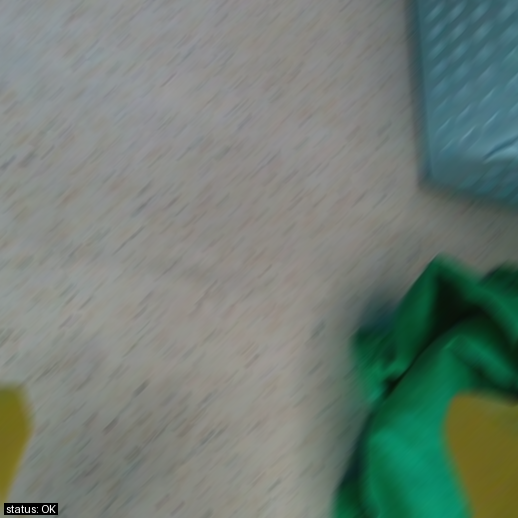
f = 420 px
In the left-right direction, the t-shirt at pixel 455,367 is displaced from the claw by 91 millimetres right.
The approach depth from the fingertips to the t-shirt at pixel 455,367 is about 67 millimetres.
